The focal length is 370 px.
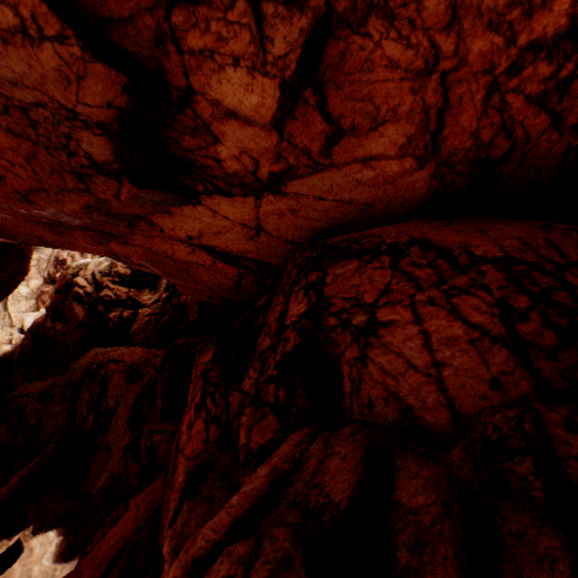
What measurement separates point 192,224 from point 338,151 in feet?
15.4

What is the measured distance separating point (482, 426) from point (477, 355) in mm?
810

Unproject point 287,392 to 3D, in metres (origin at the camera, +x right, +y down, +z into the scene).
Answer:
(0.00, 1.51, 5.76)

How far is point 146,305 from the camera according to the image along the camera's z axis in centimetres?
4014

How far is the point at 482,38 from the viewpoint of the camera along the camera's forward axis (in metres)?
4.80

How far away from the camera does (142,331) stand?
115 feet

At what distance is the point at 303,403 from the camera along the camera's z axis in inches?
222

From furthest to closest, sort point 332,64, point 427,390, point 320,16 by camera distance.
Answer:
point 332,64 → point 320,16 → point 427,390

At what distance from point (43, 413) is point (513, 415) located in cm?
3826

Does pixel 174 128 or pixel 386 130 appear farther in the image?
pixel 174 128

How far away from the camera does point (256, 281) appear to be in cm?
1233

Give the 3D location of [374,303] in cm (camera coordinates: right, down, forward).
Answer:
(129, 20, 548)

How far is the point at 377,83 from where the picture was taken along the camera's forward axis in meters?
5.57

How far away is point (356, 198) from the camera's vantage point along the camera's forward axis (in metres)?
7.67

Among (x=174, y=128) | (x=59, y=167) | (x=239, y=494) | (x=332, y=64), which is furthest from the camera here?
(x=59, y=167)

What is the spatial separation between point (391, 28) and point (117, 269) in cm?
4133

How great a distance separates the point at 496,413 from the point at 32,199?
10.3 metres

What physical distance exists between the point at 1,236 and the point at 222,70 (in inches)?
358

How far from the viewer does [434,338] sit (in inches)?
188

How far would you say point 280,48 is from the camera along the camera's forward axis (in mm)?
5280

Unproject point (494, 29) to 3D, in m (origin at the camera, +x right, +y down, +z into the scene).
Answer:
(2.86, -3.62, 4.69)

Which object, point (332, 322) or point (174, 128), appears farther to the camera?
point (174, 128)
